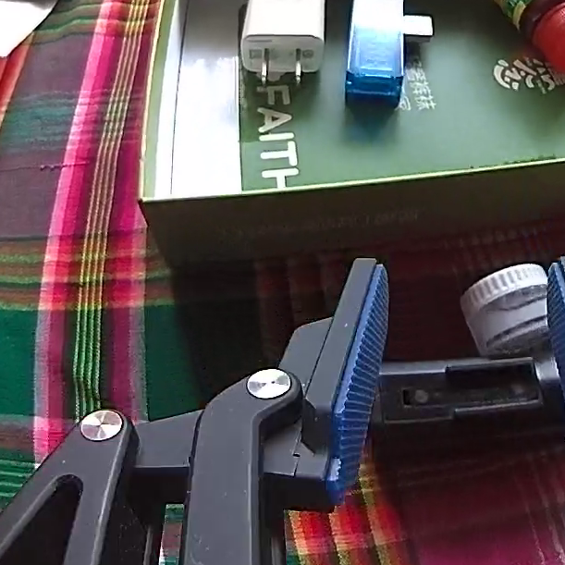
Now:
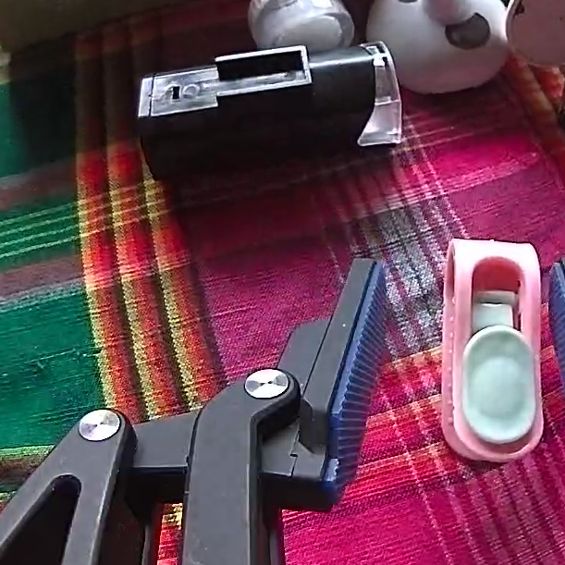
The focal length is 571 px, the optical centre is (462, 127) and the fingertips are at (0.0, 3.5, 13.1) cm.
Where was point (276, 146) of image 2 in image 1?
[491, 441]
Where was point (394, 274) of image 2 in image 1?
out of view
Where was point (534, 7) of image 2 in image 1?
out of view
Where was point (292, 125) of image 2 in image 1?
[514, 430]
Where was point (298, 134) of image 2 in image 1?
[516, 435]
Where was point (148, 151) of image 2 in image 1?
[376, 449]
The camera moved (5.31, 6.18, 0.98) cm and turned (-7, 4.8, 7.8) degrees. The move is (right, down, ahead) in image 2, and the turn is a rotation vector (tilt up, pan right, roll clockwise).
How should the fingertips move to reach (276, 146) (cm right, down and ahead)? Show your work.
In image 1: (491, 441)
Lens distortion: too large to triangulate
Depth by eye ≈ 13.6 cm
Right of the camera ≈ -4.6 cm
Down from the camera ≈ 0.5 cm
From the fingertips = (right, down, depth) - fingertips = (-4.6, 0.5, 13.6) - (0.0, 3.5, 13.1) = (-4.6, -3.0, 0.5) cm
Between the fingers? no
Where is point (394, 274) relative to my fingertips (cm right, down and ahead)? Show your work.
In image 1: out of view, so can't triangulate
Depth by eye ≈ 13.1 cm
Right of the camera = (x - centre x) · depth / focal length = (394 - 462) · 13.1 / 571 = -1.6 cm
Down from the camera = (y - centre y) · depth / focal length = (274 - 127) · 13.1 / 571 = 3.4 cm
From the fingertips = (right, down, depth) - fingertips = (-1.6, 3.4, 13.1) - (0.0, 3.5, 13.1) = (-1.6, -0.1, 0.0) cm
Between the fingers? yes
